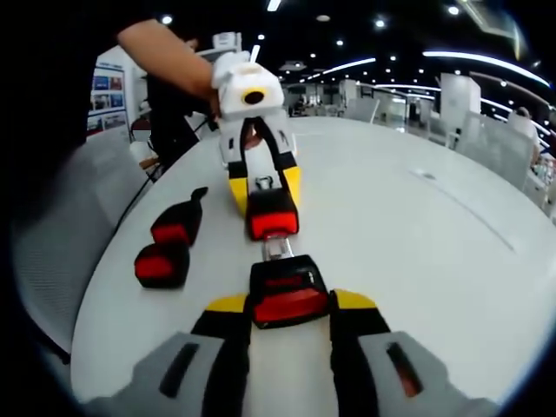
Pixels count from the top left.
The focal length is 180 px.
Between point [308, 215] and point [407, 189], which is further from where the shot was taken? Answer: point [407, 189]
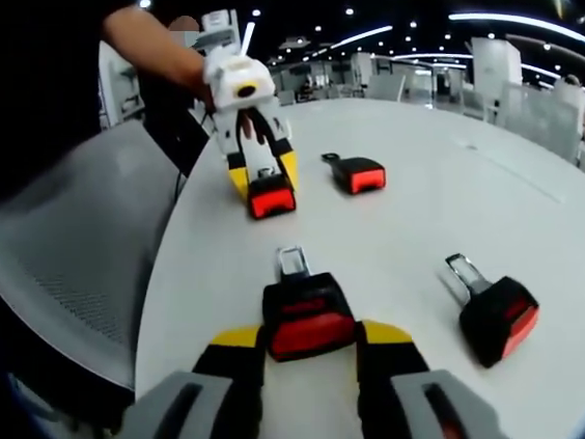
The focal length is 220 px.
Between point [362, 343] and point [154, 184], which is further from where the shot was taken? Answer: point [154, 184]
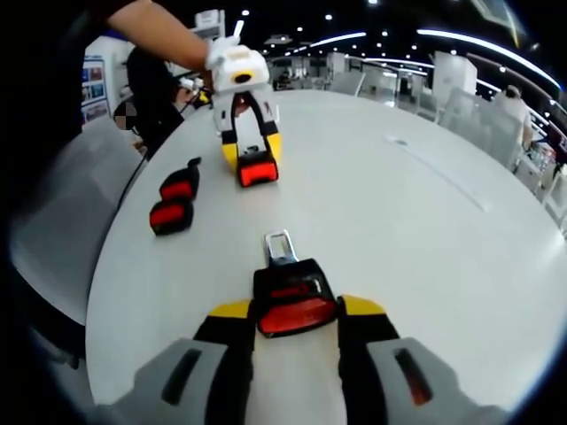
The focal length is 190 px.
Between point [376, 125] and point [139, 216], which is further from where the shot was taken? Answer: point [376, 125]
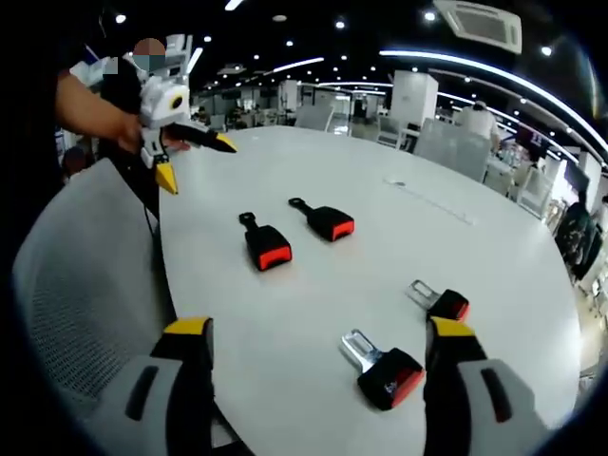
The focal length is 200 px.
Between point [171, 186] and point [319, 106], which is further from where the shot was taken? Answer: point [319, 106]
